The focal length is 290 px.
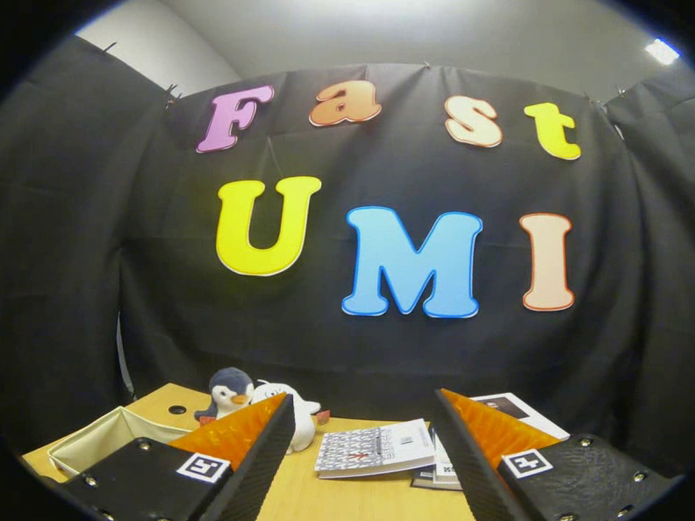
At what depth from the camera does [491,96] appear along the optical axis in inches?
27.66

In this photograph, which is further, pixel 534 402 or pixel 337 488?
pixel 534 402

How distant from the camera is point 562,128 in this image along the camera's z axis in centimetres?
64.4

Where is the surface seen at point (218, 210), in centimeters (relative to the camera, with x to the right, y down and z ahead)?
(-39.5, -18.1, 81.6)

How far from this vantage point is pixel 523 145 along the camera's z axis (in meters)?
0.67

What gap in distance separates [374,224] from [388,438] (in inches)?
22.53

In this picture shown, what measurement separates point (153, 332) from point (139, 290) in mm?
181

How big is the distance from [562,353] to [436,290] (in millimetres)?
438

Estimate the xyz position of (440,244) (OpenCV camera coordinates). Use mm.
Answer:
(230, -49, 686)

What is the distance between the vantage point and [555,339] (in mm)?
604

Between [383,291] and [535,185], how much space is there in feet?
1.80

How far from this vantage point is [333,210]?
747mm

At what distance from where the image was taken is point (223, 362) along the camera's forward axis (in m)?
0.77

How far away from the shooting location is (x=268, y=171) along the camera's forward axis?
2.632 ft

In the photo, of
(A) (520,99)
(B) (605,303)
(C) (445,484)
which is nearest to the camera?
(C) (445,484)

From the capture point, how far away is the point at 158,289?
0.82 metres

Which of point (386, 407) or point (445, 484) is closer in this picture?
point (445, 484)

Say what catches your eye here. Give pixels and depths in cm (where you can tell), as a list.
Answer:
- plush penguin (231, 392): 49.5 cm
- open beige fabric box (101, 443)
- patterned paperback book (375, 447): 45.3 cm
